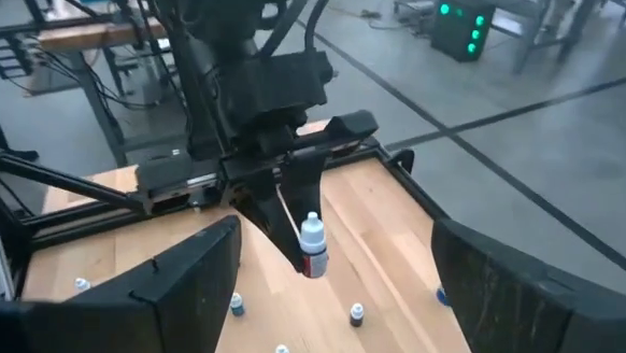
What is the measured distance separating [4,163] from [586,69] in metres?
4.020

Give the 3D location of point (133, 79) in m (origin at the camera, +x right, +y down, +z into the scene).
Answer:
(-1.461, -0.794, 2.809)

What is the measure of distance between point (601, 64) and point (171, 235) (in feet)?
13.106

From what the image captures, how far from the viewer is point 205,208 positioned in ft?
2.302

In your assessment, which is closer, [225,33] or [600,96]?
[225,33]

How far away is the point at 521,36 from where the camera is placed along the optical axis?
3.071 meters

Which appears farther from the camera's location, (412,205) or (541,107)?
(541,107)

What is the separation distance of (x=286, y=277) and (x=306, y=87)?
0.430 m

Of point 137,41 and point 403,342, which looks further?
point 137,41

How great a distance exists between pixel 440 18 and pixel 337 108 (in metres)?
1.510

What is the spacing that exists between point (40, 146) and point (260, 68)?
8.817 feet

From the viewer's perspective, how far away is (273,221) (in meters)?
0.238

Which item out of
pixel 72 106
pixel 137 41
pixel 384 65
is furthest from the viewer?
pixel 384 65

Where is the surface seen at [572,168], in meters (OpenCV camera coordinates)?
(1.576, -0.049, 2.130)

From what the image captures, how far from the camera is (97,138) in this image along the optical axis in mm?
2299

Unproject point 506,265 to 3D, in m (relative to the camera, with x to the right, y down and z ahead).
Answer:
(0.040, 0.019, 0.073)

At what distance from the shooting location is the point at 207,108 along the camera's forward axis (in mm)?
262

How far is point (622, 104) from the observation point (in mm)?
2677

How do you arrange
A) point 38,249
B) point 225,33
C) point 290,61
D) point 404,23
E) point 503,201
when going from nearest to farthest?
point 290,61
point 225,33
point 38,249
point 503,201
point 404,23

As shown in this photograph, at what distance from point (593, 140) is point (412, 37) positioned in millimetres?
2102

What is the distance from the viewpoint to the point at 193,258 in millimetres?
75

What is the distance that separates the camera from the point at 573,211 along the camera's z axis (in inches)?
73.29

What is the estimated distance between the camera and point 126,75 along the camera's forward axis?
9.319 feet
